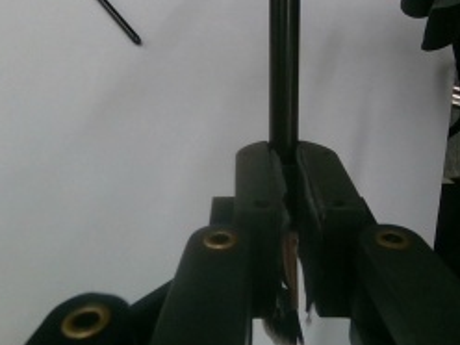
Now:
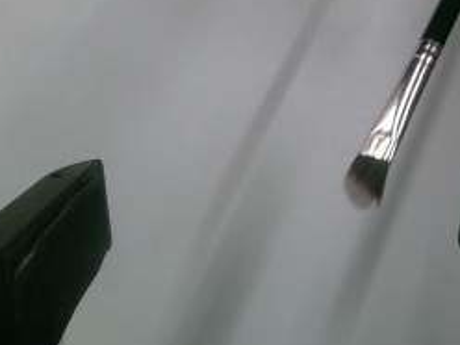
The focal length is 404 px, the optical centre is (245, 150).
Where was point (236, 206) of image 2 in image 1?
hidden
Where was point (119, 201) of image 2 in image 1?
hidden
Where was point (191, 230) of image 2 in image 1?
hidden
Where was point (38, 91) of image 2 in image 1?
[1, 227]
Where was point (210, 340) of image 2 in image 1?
out of view
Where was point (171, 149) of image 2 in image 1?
[116, 266]
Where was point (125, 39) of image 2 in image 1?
[76, 176]
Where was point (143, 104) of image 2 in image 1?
[92, 230]
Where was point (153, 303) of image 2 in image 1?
out of view
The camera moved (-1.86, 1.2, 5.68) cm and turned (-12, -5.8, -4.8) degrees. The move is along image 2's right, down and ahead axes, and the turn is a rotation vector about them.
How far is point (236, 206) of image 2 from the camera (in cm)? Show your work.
Match in image 1: hidden, so can't triangulate
Estimated depth ≈ 18.1 cm
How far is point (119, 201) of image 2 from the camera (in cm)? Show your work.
Match in image 1: hidden, so can't triangulate
Estimated depth ≈ 18.1 cm
